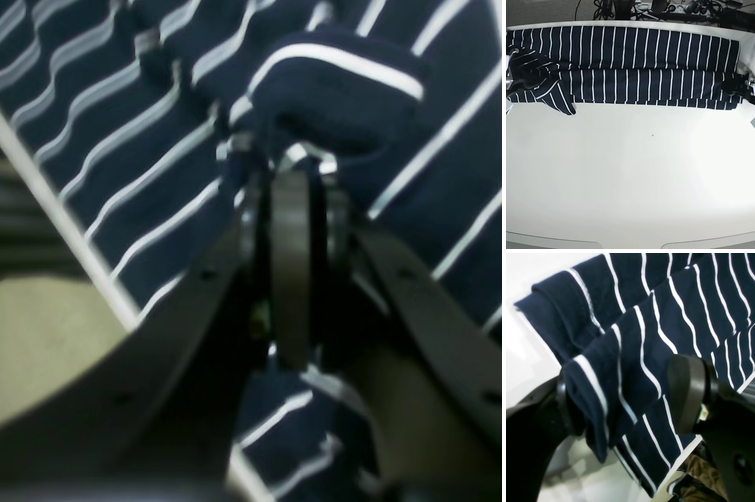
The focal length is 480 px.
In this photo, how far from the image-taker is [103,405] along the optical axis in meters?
0.059

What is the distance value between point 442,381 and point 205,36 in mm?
213

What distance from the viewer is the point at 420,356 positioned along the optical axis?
6.6 cm

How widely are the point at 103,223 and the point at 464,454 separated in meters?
0.225

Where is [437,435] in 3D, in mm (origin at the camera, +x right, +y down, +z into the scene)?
(25, 25, 62)

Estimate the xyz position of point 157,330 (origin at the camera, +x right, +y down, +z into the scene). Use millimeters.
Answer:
(-14, 12, 74)

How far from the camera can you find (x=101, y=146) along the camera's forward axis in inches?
9.96

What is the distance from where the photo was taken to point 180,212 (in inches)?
9.24

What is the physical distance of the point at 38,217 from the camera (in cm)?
37.1

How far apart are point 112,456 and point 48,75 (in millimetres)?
265

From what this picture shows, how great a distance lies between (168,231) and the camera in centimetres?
23.8

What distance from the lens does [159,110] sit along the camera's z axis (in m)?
0.241

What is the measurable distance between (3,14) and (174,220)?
171mm

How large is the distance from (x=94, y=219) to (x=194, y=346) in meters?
0.201

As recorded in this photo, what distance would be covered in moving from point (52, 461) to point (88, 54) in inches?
9.85

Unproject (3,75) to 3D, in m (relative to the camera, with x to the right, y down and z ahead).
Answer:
(-0.141, -0.101, 0.286)

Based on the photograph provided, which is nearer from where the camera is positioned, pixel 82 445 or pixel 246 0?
pixel 82 445

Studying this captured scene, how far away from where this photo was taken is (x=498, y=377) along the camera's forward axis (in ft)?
0.196

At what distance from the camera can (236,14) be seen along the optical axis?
0.224 meters
